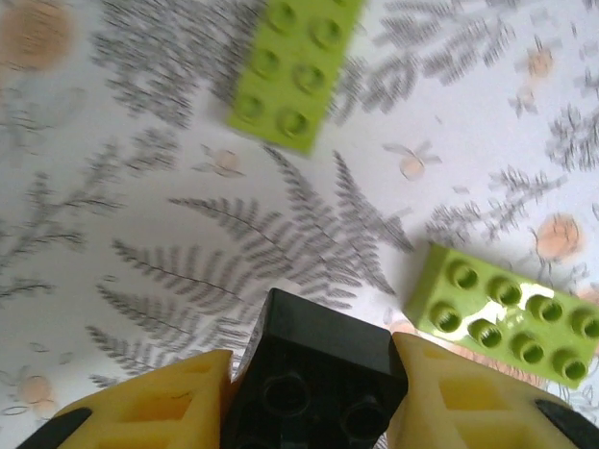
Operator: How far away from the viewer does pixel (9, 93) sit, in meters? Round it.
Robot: It's roughly 0.15 m from the lens.
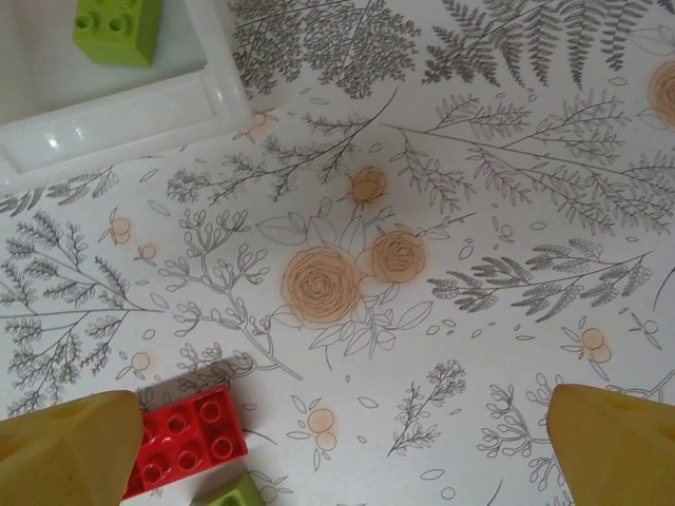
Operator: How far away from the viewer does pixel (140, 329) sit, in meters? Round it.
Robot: It's roughly 0.21 m from the lens.
